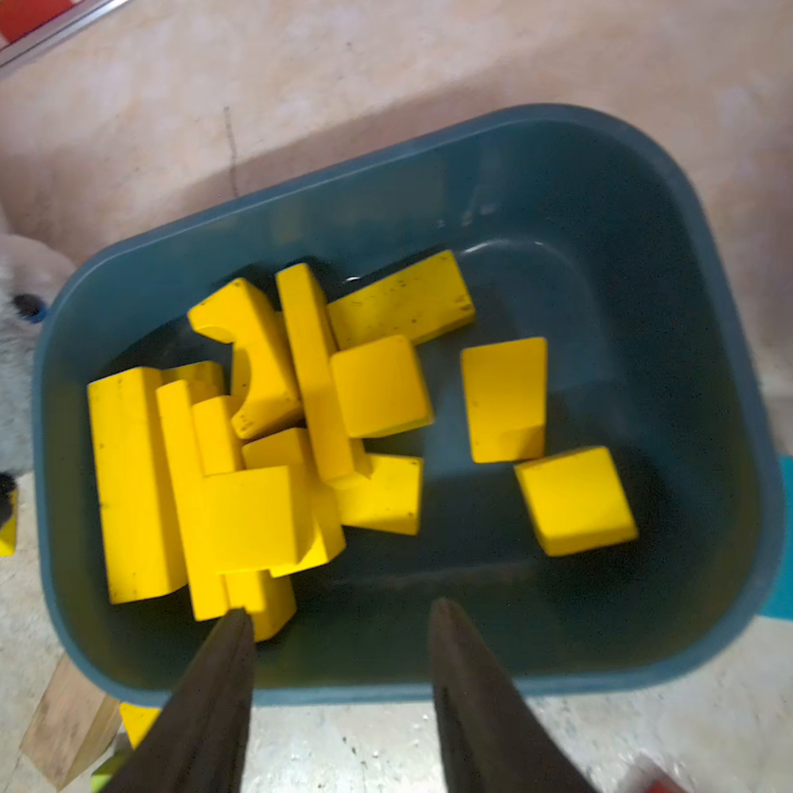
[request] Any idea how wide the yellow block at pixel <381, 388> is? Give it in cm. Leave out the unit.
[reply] 3.0
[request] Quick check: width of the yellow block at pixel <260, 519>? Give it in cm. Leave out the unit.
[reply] 3.5
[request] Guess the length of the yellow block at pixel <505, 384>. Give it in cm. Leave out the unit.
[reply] 4.7
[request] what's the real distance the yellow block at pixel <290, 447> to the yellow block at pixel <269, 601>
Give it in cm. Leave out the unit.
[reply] 5.6
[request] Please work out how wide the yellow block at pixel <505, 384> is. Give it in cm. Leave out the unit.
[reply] 2.9
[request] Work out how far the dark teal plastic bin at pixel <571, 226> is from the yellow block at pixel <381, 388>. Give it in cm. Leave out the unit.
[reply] 10.5
